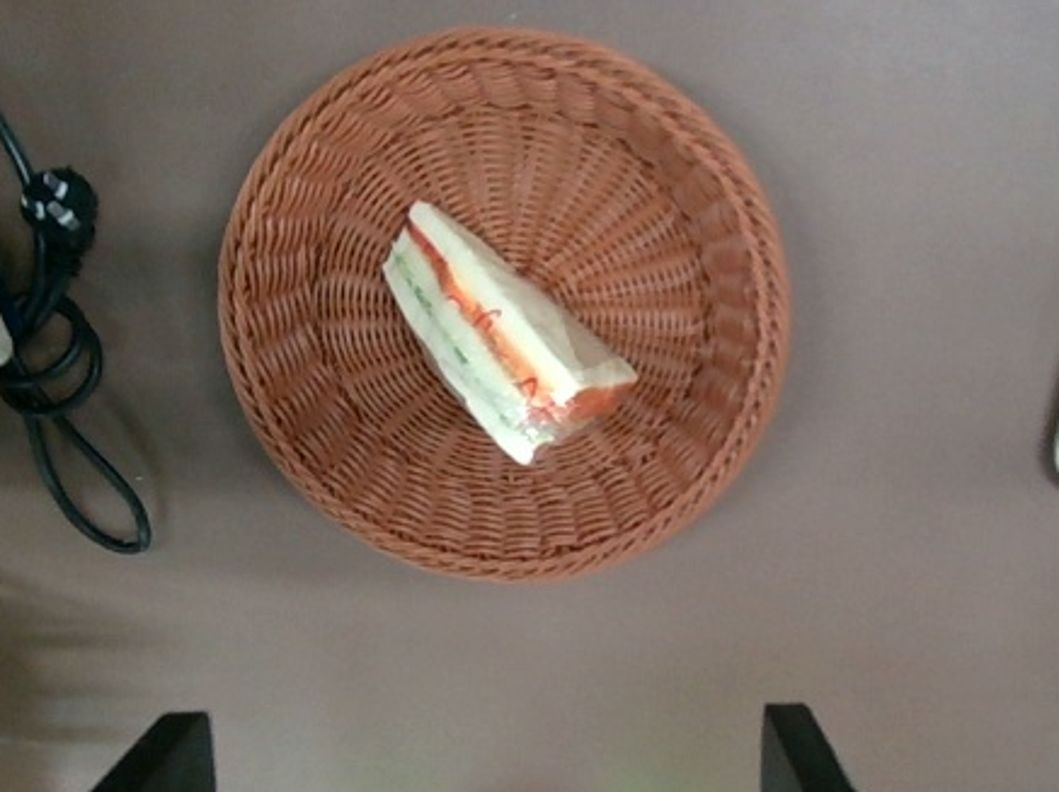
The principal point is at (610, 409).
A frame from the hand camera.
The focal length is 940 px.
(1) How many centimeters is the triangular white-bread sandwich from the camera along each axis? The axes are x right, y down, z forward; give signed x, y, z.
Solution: (-4.4, -2.5, 43.5)
